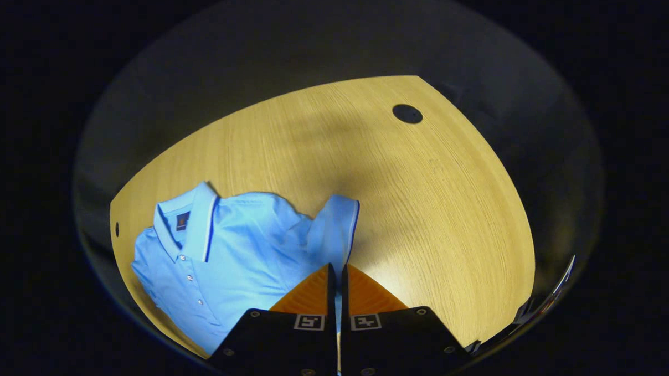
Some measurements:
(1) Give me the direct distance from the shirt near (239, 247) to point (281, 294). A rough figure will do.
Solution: 8 centimeters.
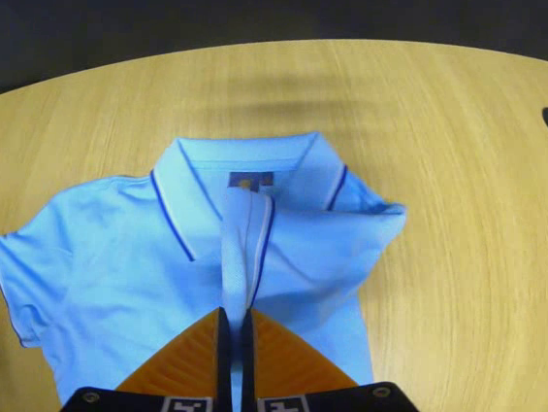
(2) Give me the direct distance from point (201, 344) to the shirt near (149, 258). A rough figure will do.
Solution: 16 centimeters.
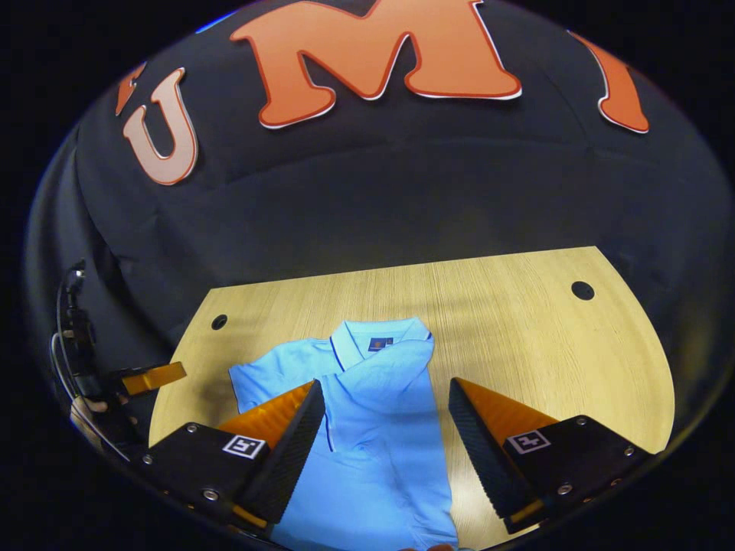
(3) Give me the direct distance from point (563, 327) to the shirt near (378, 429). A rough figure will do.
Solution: 35 centimeters.
